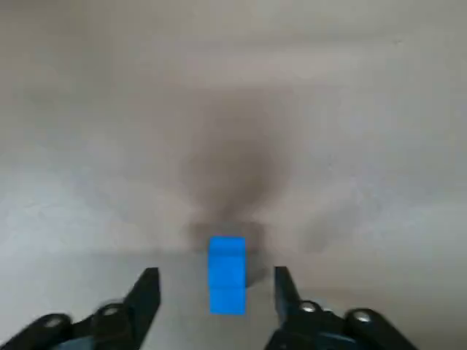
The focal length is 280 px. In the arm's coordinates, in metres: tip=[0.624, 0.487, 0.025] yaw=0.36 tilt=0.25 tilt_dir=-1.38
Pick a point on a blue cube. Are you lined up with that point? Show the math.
Blue cube: at (228, 273)
Where the gripper would land: (218, 275)
Gap right in the image: about 0.006 m
Gap up in the image: about 0.014 m
Image right, in the arm's axes = (cos(yaw), sin(yaw)) = (cos(0.36), sin(0.36)) = (0.936, 0.352)
Image up, in the arm's axes = (-sin(yaw), cos(yaw)) = (-0.352, 0.936)
Move = gap right * image right + gap up * image up = 0.006 * (0.936, 0.352) + 0.014 * (-0.352, 0.936) = (0.001, 0.015) m
Goal = tip + move = (0.624, 0.487) + (0.001, 0.015) = (0.625, 0.502) m
Length of the move = sqrt(0.001^2 + 0.015^2) = 0.015 m
Lined up (within 0.02 m)? 0.015 < 0.02, so yes
